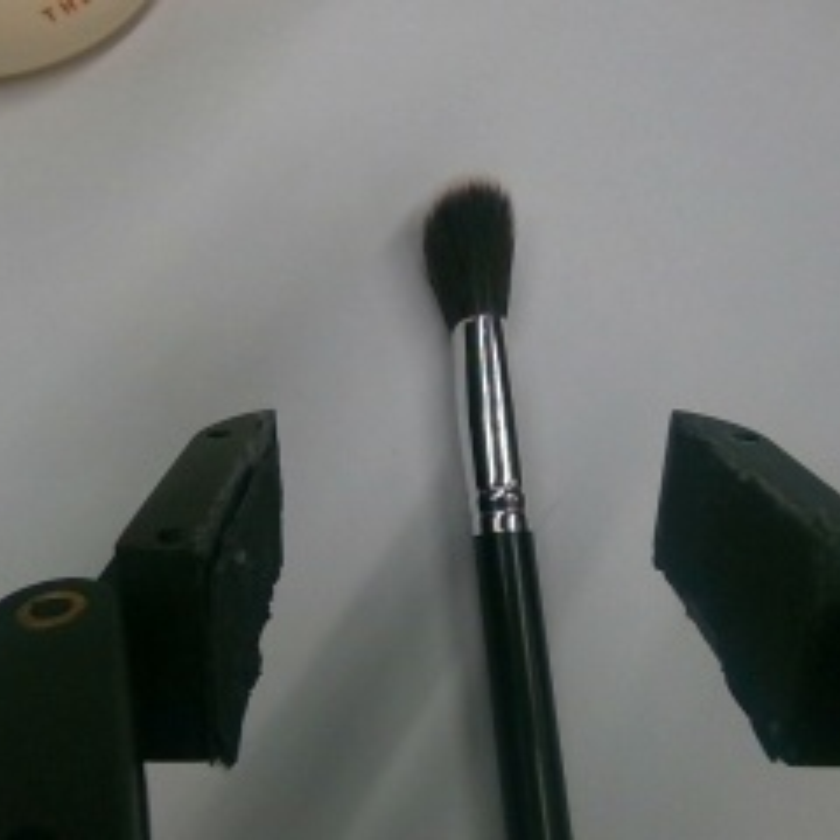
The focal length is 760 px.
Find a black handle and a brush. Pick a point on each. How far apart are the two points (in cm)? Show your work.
Black handle: pixel (533, 778), depth ≈ 13.6 cm
Brush: pixel (470, 222), depth ≈ 16.6 cm
Difference across the image ≈ 10.8 cm
Depth difference = 16.6 - 13.6 = 3.0 cm
Total distance = √(difference across the image² + depth difference²) = √(10.8² + 3.0²) = 11.2 cm
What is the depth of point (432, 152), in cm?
18.9
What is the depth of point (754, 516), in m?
0.081
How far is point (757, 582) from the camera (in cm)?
8.0
